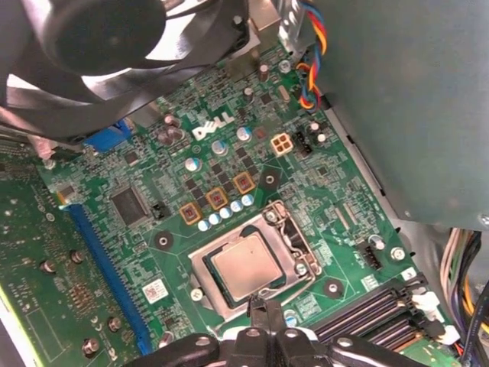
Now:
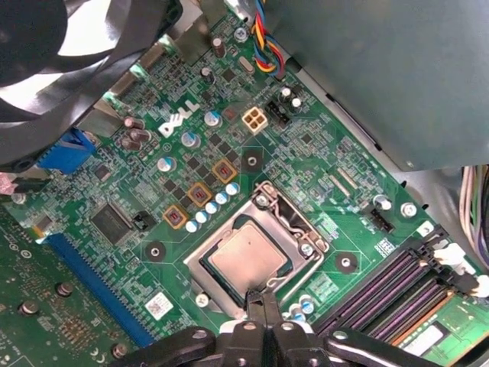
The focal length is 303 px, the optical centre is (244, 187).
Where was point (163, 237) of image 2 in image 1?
[174, 229]
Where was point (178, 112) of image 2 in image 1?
[213, 120]
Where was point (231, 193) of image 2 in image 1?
[245, 204]
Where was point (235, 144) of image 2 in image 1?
[258, 160]
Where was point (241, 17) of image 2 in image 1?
[288, 51]
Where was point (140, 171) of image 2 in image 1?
[167, 165]
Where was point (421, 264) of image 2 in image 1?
[398, 304]
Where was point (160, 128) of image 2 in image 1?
[193, 131]
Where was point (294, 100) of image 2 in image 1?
[320, 135]
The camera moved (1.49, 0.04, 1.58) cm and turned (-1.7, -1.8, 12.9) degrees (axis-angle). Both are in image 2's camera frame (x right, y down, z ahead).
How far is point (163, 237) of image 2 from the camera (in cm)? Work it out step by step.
Match in image 1: (174, 229)
Lens distortion: small
With the camera's turn undone = (174, 229) rotated by (1.7, 1.8, -12.9) degrees = (194, 233)
Shift in x = 194 - 163 = 31 px
Pixels from centre = 194 - 244 = -50 px
Depth = (focal length · move right - pixels from centre · move ahead) / shift = (303 · 1.49 - (-50) · 1.58) / 31 = (451.47 - (-79)) / 31 = 530.47 / 31 = 17.1 cm
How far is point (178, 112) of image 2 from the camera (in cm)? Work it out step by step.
Match in image 1: (213, 120)
Lens distortion: small
With the camera's turn undone = (213, 120) rotated by (1.7, 1.8, -12.9) degrees = (207, 118)
Shift in x = 207 - 178 = 29 px
Pixels from centre = 207 - 244 = -37 px
Depth = (focal length · move right - pixels from centre · move ahead) / shift = (303 · 1.49 - (-37) · 1.58) / 29 = (451.47 - (-58.46)) / 29 = 509.93 / 29 = 17.6 cm
